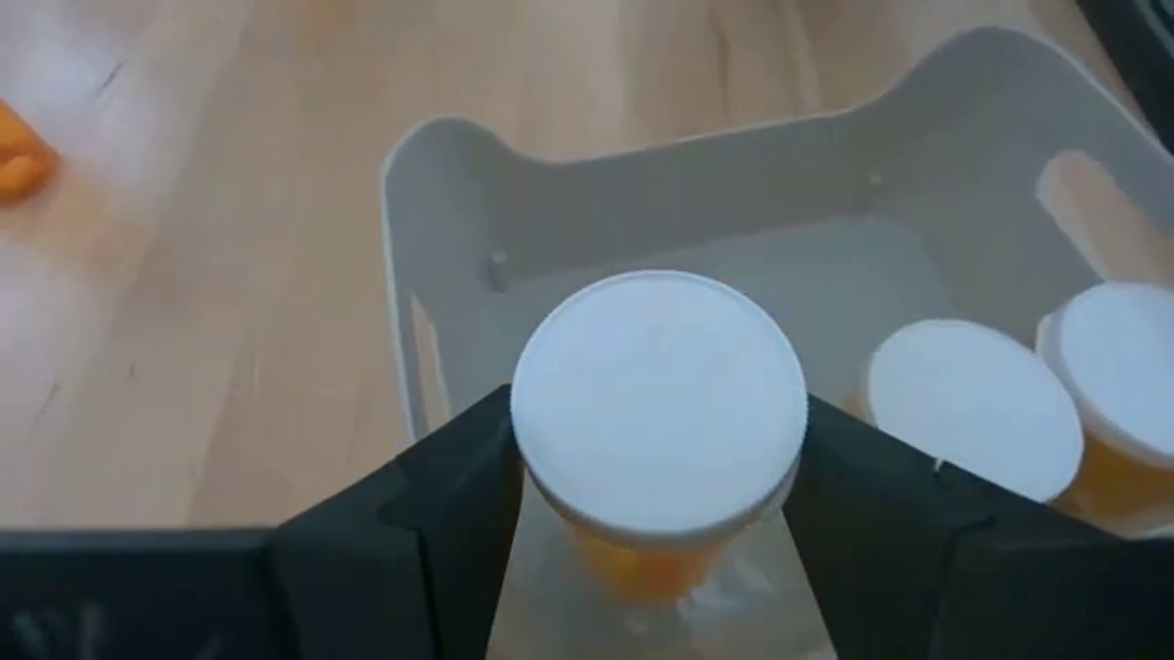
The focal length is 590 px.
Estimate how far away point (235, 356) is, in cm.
20.6
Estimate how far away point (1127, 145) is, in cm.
16.8
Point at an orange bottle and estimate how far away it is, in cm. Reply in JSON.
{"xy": [33, 153], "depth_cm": 23.8}
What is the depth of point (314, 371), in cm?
20.4
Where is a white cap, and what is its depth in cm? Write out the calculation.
Pixel: (657, 402)
Endpoints: (512, 407), (806, 407)
Apparent size = 806 - 512 = 294 px
Real size ≈ 4.6 cm
Depth = focal length × real size / apparent size = 590 × 4.6 / 294 = 9.2 cm
